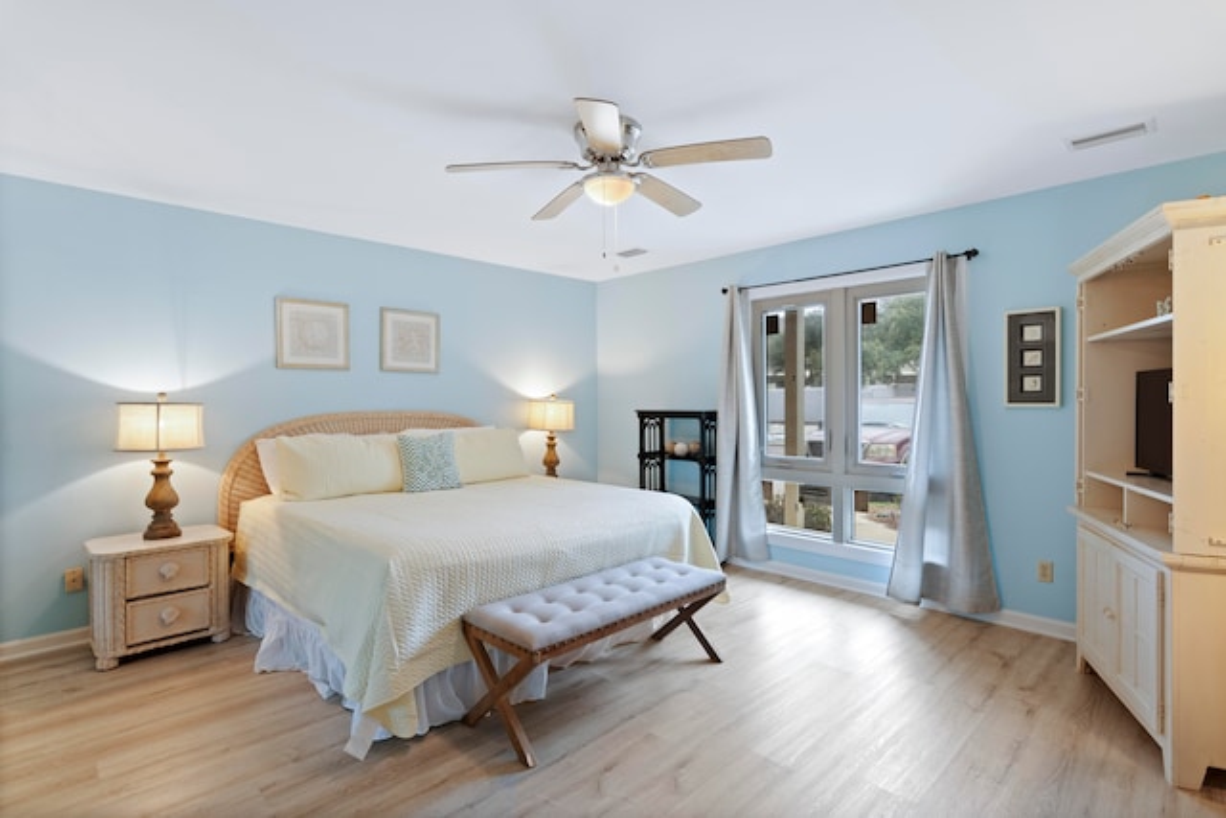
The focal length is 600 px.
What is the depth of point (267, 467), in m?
3.527
